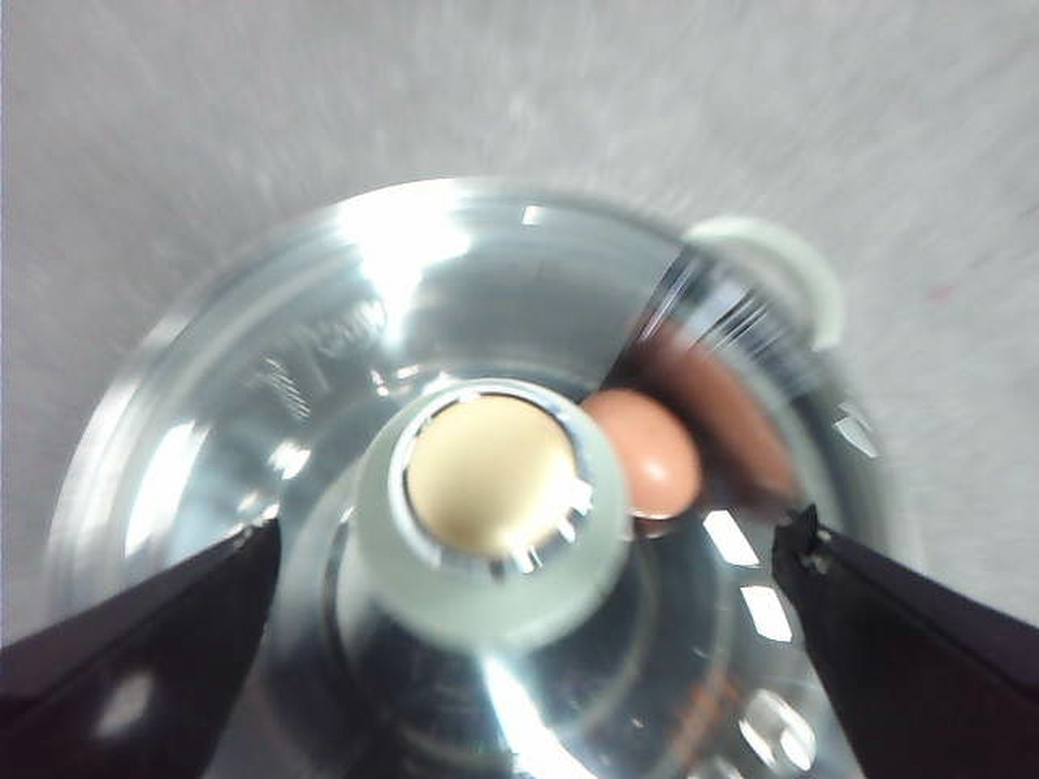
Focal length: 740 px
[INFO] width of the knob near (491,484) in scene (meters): 0.040
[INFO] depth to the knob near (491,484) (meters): 0.174
